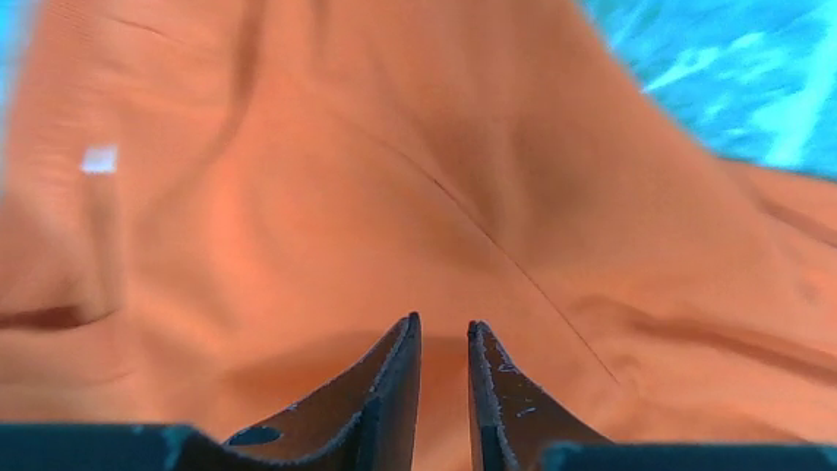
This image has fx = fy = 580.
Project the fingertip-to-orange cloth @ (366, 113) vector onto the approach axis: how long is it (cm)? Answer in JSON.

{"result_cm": 6.2}

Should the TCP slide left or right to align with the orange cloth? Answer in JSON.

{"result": "left"}

